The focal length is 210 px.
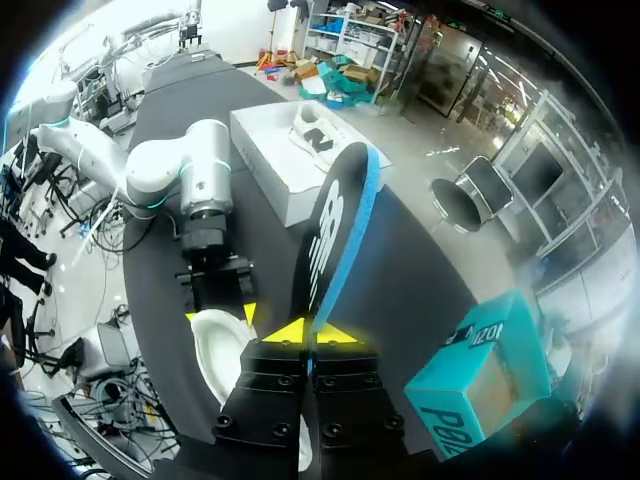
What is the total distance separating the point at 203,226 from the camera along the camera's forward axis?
288 mm

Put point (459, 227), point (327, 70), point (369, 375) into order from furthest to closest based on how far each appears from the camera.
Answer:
point (327, 70) > point (459, 227) > point (369, 375)

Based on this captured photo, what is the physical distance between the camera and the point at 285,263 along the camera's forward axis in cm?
39.8

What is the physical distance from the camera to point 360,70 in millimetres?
2276

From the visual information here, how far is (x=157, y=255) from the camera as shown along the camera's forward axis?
35.4cm

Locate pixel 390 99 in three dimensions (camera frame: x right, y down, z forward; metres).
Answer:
(1.205, -2.232, 2.595)

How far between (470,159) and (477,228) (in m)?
2.839

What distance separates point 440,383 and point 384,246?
31.3cm

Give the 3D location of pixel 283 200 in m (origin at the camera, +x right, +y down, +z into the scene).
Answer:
(-0.056, -0.078, 0.389)

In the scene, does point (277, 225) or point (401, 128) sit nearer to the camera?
point (277, 225)

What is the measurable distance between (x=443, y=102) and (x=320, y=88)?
3373 mm

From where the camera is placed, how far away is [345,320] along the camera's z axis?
1.181 feet

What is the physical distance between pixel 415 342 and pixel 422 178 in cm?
208.0

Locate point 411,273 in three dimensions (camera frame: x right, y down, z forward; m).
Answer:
(0.219, 0.070, 0.433)

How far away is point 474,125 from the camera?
3742 mm

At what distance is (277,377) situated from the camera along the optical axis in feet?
0.228

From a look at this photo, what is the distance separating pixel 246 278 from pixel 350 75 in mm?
3165

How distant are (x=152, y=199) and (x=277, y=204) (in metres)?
0.255

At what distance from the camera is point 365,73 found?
2.269 metres

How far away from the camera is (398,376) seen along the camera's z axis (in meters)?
0.315

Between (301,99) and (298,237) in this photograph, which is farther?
(301,99)

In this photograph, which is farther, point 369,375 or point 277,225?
point 277,225

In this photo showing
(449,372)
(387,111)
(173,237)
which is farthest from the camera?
(387,111)
